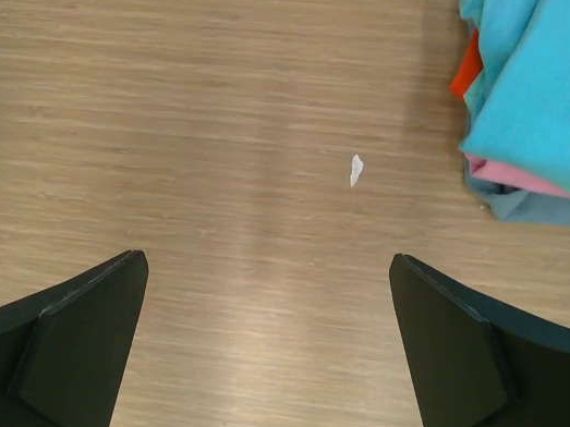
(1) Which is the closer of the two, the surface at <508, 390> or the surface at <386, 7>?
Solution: The surface at <508, 390>.
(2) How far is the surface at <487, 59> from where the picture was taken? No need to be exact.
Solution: 306mm.
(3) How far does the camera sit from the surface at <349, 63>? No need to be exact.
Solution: 402mm.
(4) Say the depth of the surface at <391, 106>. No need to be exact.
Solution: 397mm.
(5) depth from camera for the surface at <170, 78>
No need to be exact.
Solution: 407mm.
